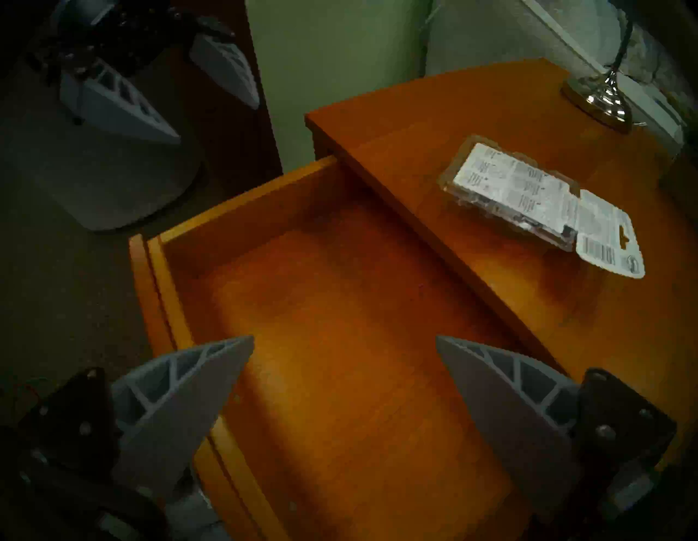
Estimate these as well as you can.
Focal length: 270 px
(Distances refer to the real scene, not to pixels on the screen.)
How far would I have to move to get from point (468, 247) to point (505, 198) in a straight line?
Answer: 4.8 cm
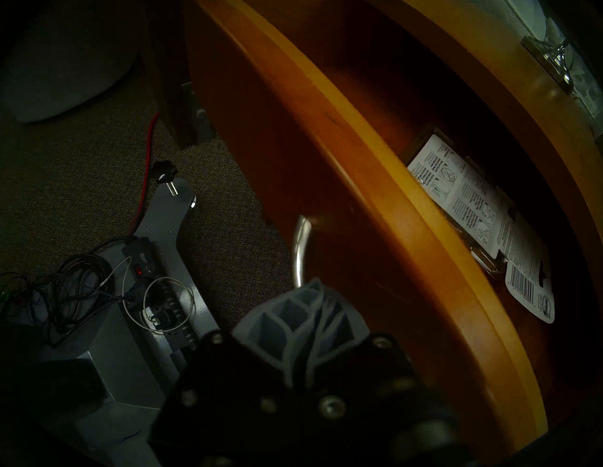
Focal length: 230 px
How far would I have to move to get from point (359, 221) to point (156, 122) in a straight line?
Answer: 93.9 cm
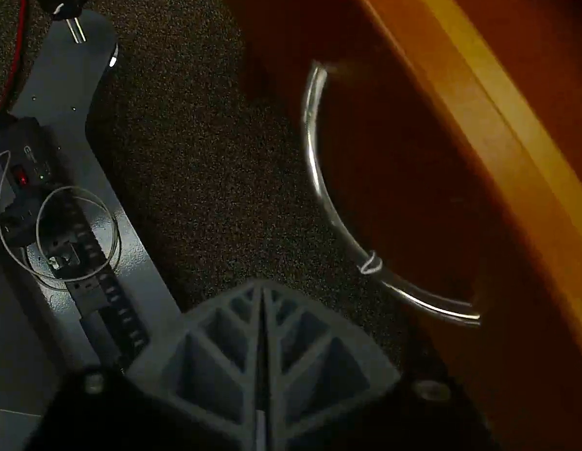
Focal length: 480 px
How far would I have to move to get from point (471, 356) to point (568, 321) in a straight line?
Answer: 6.4 cm
